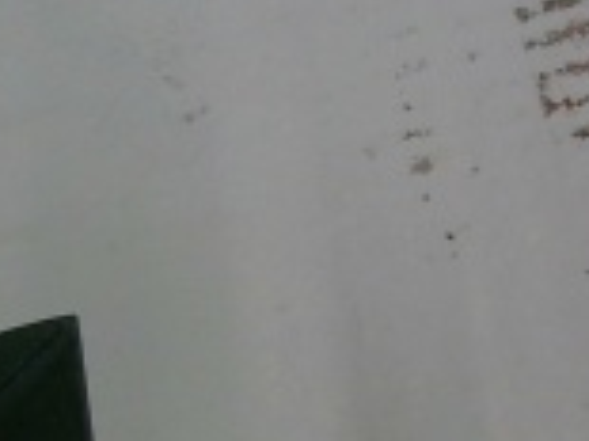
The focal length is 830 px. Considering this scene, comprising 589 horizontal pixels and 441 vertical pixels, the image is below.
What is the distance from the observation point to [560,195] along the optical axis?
0.23 meters

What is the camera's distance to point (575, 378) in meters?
0.21

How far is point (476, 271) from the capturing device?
225 mm

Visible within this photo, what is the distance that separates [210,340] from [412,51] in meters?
0.10

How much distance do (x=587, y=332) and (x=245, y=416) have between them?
9.5cm

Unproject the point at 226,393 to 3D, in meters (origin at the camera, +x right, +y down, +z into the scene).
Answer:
(-0.018, 0.046, 0.220)

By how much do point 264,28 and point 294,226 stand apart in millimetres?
65

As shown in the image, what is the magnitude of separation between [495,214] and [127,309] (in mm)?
105

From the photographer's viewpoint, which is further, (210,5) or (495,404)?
(210,5)

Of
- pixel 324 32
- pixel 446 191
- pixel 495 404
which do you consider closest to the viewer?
pixel 495 404

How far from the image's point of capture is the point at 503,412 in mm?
210

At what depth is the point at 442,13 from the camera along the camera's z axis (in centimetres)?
25.7

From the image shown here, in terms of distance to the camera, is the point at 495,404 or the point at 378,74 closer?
the point at 495,404

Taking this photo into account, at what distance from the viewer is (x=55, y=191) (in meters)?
0.25

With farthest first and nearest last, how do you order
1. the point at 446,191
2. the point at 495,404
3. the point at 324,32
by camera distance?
1. the point at 324,32
2. the point at 446,191
3. the point at 495,404

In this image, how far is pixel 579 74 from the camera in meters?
0.24

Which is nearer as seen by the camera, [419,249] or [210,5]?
[419,249]

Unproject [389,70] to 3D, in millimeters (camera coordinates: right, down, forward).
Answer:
(29, -45, 251)

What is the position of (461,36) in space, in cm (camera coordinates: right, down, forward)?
(5.1, -5.6, 25.3)

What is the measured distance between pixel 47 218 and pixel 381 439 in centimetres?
11.2

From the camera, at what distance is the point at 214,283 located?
0.23 metres

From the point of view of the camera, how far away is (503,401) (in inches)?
8.32

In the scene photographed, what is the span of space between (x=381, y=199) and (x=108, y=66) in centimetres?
9.2
